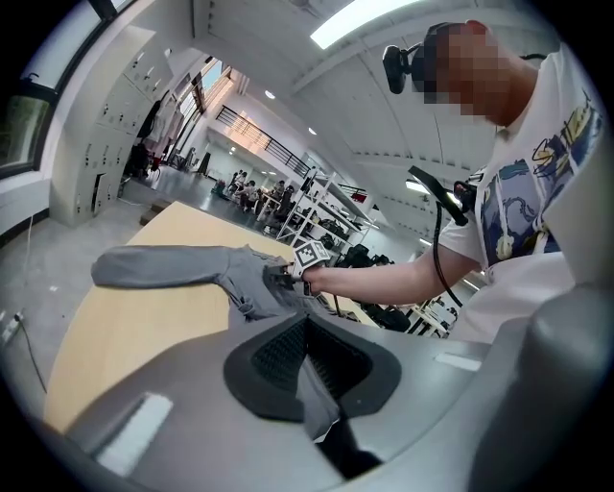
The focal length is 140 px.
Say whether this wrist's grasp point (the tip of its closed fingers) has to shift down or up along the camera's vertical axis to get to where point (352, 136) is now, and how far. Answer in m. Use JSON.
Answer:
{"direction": "up", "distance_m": 2.169}

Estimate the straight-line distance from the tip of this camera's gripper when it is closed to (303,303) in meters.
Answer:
0.417

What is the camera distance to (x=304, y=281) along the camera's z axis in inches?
16.10

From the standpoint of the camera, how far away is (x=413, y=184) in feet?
6.792

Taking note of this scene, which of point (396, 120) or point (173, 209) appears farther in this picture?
point (396, 120)

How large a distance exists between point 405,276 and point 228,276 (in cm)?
46.9

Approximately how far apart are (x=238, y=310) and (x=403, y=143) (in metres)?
2.872

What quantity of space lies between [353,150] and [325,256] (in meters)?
3.384

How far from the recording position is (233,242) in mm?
661

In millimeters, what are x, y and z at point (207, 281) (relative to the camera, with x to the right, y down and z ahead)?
(-258, 98, 336)

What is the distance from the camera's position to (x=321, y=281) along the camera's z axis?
0.392 metres

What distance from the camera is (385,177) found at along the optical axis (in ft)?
10.085

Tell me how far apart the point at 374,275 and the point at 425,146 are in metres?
2.498

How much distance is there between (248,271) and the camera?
486 mm

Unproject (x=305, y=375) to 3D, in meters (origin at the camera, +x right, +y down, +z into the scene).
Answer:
(0.001, 0.266, 0.234)

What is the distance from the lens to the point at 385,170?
2.821 m

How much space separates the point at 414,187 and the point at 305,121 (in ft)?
7.813

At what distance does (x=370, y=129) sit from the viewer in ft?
6.335

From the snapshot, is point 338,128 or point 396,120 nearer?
point 396,120

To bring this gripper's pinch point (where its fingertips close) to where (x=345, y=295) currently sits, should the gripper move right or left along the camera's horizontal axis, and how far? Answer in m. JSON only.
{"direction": "right", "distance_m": 0.101}

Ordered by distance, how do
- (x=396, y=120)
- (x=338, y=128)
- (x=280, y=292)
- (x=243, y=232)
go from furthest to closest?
(x=338, y=128)
(x=396, y=120)
(x=243, y=232)
(x=280, y=292)

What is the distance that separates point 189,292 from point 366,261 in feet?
10.885

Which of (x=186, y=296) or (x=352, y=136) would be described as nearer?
(x=186, y=296)

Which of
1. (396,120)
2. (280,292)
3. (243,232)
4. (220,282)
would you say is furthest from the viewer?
(396,120)

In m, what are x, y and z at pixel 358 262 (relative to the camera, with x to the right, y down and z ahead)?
(1.194, 0.423, 3.122)

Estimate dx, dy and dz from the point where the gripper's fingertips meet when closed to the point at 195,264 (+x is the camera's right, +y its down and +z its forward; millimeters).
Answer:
(-319, 5, 241)

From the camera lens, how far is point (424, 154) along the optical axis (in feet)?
5.450
